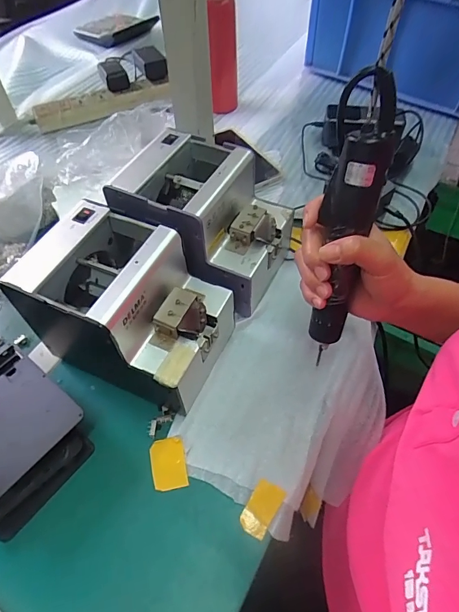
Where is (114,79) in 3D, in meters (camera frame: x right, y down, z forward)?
(-0.220, -0.431, 0.766)

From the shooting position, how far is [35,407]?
39.7 centimetres

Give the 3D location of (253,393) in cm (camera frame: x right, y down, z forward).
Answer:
(2.7, 9.7, 43.9)

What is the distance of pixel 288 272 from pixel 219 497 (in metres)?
0.277

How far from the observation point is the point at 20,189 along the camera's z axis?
0.559 metres

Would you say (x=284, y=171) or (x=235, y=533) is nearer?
(x=235, y=533)

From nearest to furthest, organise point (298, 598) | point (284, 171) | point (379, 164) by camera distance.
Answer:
1. point (379, 164)
2. point (298, 598)
3. point (284, 171)

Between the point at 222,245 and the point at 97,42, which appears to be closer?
the point at 222,245

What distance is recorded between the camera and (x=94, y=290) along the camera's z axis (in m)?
0.393

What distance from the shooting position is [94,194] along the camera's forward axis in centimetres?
56.3

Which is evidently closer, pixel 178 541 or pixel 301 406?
pixel 178 541

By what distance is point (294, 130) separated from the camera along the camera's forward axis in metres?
0.714

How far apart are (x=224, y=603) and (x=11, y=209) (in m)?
0.532

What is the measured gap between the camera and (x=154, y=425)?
1.366 feet

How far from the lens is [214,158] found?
1.641 ft

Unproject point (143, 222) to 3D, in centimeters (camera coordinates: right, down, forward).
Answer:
(-8.6, -8.4, 40.0)

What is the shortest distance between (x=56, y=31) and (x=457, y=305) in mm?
1185

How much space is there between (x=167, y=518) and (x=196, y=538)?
0.103 ft

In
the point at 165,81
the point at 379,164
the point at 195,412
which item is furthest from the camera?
the point at 165,81

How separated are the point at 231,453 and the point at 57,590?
0.185m

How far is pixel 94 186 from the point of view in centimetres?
54.8

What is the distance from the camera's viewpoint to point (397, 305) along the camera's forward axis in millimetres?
371
